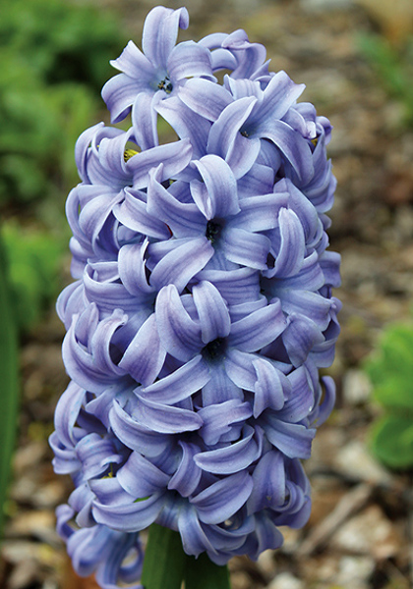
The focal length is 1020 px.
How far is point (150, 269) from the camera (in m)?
0.274
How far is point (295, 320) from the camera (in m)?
0.275
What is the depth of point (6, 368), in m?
0.354
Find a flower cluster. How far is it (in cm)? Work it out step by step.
Pixel: (197, 305)
Edge pixels: (134, 580), (216, 34)
Apparent size = sqrt((216 - 134)^2 + (580 - 34)^2) = 552 px
Physical size: about 15.0 cm
Distance = focal length * physical size / apparent size = 1020 * 15.0 / 552 = 27.7 cm
